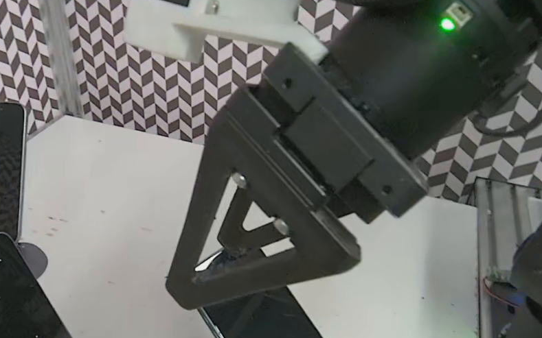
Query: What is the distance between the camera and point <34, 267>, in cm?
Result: ~50.2 cm.
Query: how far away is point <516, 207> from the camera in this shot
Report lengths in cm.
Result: ~70.1 cm.
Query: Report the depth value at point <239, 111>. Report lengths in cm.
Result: ~16.3 cm.
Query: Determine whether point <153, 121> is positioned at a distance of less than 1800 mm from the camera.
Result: Yes.
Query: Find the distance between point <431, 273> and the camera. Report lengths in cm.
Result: ~57.4 cm.
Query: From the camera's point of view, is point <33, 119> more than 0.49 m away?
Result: Yes.
